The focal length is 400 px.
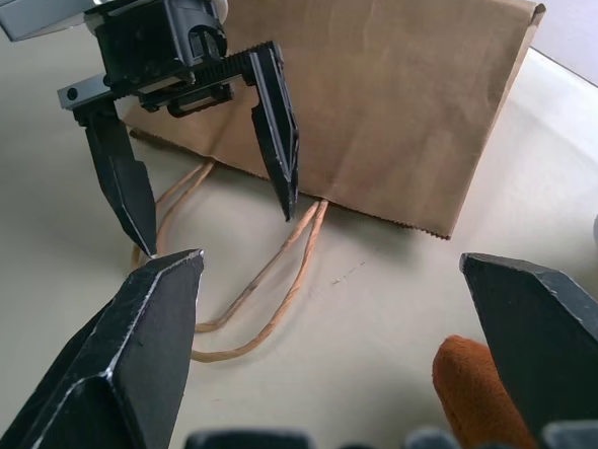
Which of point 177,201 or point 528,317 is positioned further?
point 177,201

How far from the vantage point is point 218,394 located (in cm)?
17.0

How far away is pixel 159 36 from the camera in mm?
152

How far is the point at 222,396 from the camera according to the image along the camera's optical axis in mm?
169

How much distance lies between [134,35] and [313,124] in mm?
107

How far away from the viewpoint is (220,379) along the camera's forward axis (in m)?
0.173

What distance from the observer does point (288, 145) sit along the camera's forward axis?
0.596 feet

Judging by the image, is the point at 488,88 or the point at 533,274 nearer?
the point at 533,274

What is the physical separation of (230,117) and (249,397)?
157mm

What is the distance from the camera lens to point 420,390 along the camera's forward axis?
165 millimetres

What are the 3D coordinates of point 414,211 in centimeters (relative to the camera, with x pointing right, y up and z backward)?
(6.0, 0.7, -20.7)

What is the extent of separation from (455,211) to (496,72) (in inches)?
3.26

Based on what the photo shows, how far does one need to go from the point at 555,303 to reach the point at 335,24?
219 millimetres

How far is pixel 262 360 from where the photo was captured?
177 mm

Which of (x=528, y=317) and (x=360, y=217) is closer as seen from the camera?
(x=528, y=317)

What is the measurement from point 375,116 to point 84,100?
0.479 ft

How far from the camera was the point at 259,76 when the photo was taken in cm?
17.4

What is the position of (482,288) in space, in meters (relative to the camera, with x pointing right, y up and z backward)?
(0.044, -0.015, -0.094)

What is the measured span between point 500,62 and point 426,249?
113 mm

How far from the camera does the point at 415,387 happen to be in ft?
0.545

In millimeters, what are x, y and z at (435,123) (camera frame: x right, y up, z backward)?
(74, 55, -215)

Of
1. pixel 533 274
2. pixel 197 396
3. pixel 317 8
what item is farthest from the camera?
pixel 317 8

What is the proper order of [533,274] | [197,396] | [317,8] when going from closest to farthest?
[533,274], [197,396], [317,8]
